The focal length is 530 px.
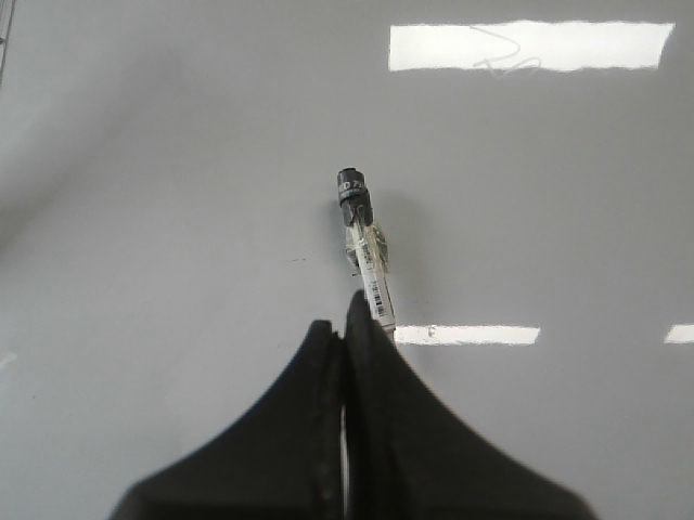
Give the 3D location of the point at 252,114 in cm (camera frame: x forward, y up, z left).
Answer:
(41.0, 9.4, 7.4)

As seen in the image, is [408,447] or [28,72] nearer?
[408,447]

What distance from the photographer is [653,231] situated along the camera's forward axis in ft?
1.289

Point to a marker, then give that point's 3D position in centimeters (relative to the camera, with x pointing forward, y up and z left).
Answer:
[364, 244], at (35.0, -0.6, -1.1)

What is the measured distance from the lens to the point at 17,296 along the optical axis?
0.371m

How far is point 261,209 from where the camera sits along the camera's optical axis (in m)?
0.391

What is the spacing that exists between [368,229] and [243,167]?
113mm

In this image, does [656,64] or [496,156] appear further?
[656,64]

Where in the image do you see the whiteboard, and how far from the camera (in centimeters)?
[164,216], 38.8 centimeters

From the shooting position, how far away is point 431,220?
39.1cm

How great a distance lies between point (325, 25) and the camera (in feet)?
1.417

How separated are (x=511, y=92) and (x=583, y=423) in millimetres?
248

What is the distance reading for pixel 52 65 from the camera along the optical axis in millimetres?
414

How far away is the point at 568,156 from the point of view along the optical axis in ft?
1.339

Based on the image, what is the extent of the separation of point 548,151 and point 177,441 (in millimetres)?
336

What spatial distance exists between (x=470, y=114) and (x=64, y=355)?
340 mm

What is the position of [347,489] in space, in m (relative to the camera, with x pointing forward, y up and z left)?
(0.094, -0.044, 0.000)

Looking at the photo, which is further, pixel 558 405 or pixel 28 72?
pixel 28 72

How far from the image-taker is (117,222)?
1.263 feet
